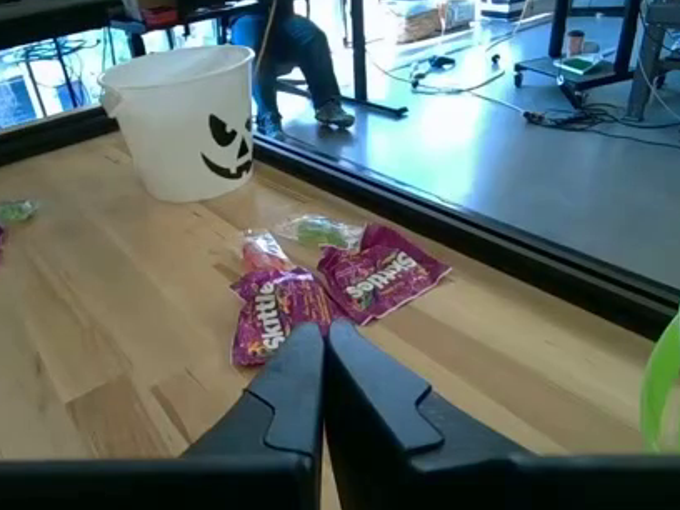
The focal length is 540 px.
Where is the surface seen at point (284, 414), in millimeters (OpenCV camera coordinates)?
(-7, 20, 67)

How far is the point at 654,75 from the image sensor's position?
298.9cm

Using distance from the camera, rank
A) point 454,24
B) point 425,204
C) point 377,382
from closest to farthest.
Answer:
point 377,382
point 425,204
point 454,24

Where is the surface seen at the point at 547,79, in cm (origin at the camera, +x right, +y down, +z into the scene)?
(132.5, -113.8, 369.4)

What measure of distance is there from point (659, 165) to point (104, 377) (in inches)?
108.82

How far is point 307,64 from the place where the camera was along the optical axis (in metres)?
3.211

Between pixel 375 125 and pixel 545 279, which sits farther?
pixel 375 125

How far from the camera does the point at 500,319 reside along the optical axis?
0.337 meters

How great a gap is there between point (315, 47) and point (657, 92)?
1.919m

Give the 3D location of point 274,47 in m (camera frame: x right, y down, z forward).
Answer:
(-0.378, -1.175, 3.048)

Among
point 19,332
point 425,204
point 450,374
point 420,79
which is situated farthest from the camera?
point 420,79

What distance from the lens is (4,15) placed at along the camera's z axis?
880 mm

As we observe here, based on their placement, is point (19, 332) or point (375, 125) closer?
point (19, 332)

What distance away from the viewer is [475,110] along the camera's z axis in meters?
3.390

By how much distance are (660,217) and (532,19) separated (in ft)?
10.236

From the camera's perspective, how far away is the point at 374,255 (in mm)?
383

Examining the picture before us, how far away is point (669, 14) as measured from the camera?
277.1cm

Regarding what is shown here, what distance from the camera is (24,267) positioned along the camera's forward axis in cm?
41.8

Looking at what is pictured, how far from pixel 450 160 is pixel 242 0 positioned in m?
1.262

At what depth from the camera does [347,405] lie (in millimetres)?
82

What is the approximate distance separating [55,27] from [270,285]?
90.5cm

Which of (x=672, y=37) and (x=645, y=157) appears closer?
(x=645, y=157)

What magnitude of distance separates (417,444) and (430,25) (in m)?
5.052
